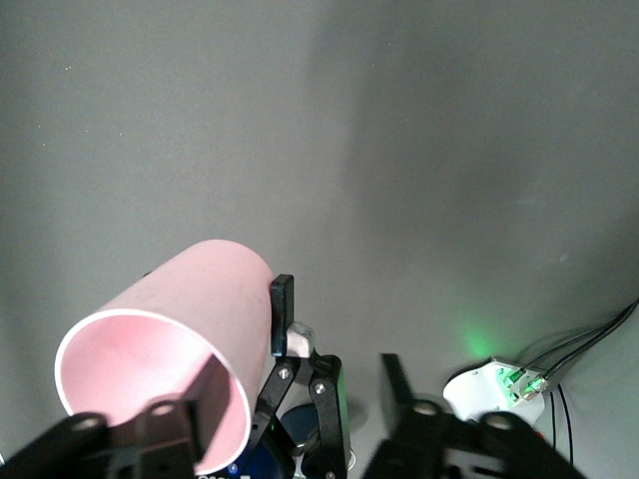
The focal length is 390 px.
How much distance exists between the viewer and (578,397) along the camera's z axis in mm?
813

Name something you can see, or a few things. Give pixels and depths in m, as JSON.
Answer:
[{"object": "cup", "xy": [190, 299], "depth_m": 0.155}]

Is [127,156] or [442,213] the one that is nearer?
[127,156]

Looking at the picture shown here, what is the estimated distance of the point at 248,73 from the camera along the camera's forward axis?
425 mm

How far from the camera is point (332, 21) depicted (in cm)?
40.4

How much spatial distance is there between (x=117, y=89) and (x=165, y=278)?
1.162 ft

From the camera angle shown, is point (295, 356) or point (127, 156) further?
point (127, 156)

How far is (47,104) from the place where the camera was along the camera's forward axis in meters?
0.43

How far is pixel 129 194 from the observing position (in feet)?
1.63

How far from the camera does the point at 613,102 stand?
0.47 metres

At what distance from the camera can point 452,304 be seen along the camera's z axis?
66.0cm

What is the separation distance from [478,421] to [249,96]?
0.41 metres

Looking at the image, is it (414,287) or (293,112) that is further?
(414,287)

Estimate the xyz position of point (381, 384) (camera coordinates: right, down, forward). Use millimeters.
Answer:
(120, 290, 777)

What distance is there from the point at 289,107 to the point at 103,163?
239 mm

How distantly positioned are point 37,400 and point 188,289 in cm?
79.5

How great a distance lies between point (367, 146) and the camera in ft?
1.59

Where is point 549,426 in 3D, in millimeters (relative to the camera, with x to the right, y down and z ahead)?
(509, 416, 856)
